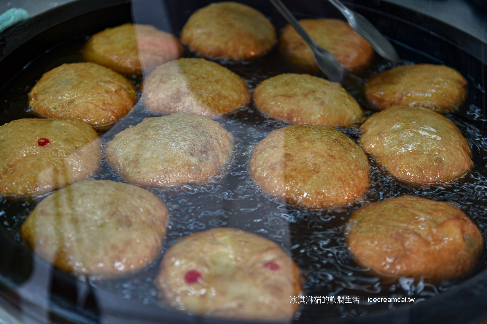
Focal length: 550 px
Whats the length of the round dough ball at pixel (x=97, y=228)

roughly 9.5cm

